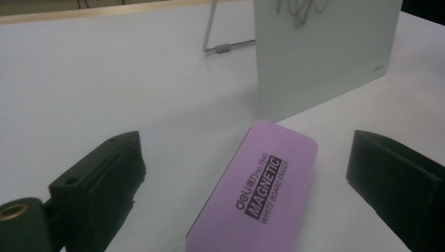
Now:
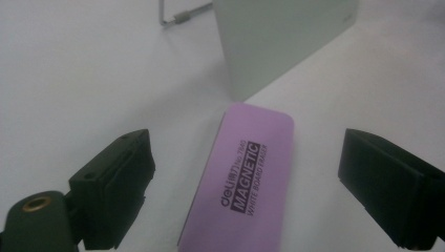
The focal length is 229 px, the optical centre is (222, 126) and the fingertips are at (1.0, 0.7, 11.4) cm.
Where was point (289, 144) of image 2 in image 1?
[311, 165]
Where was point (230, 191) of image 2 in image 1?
[246, 196]
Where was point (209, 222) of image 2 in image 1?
[221, 221]
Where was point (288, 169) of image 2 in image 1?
[307, 188]
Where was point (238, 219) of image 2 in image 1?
[251, 225]
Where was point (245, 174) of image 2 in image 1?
[264, 184]
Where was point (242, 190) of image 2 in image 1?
[259, 198]
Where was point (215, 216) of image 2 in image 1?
[228, 218]
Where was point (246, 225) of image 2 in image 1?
[258, 231]
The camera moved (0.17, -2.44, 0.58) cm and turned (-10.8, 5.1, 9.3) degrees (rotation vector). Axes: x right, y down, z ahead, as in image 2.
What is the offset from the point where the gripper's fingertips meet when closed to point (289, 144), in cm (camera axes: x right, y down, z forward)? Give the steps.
Same point in image 1: (311, 165)
Lens distortion: small
Without the rotation = (311, 165) rotated by (10.8, -5.1, -9.3) degrees = (289, 108)
Parallax in y = 108 - 144 = -36 px
Pixels from centre = 108 - 126 = -18 px
Depth = (focal length × move down - pixels from centre × move ahead) / parallax = (229 × (-2.44) - (-18) × 0.58) / (-36) = (-558.76 - (-10.44)) / (-36) = -548.32 / (-36) = 15.2 cm
Right of the camera = (x - centre x) × depth / focal length = (289 - 222) × 15.2 / 229 = 4.4 cm
Down from the camera = (y - centre y) × depth / focal length = (144 - 126) × 15.2 / 229 = 1.2 cm
From the fingertips = (right, down, depth) - fingertips = (4.4, 1.2, 15.2) - (1.0, 0.7, 11.4) = (3.4, 0.5, 3.8) cm
Is that point where the fingertips would close? no
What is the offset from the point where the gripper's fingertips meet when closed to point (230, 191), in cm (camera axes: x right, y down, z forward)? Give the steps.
Same point in image 1: (246, 196)
Lens distortion: small
Without the rotation = (246, 196) rotated by (10.8, -5.1, -9.3) degrees = (232, 148)
Parallax in y = 148 - 191 = -43 px
Pixels from centre = 148 - 126 = 22 px
Depth = (focal length × move down - pixels from centre × move ahead) / parallax = (229 × (-2.44) - 22 × 0.58) / (-43) = (-558.76 - 12.76) / (-43) = -571.52 / (-43) = 13.3 cm
Right of the camera = (x - centre x) × depth / focal length = (230 - 222) × 13.3 / 229 = 0.5 cm
Down from the camera = (y - centre y) × depth / focal length = (191 - 126) × 13.3 / 229 = 3.8 cm
From the fingertips = (right, down, depth) - fingertips = (0.5, 3.8, 13.3) - (1.0, 0.7, 11.4) = (-0.5, 3.1, 1.9) cm
Is that point where the fingertips would close? no
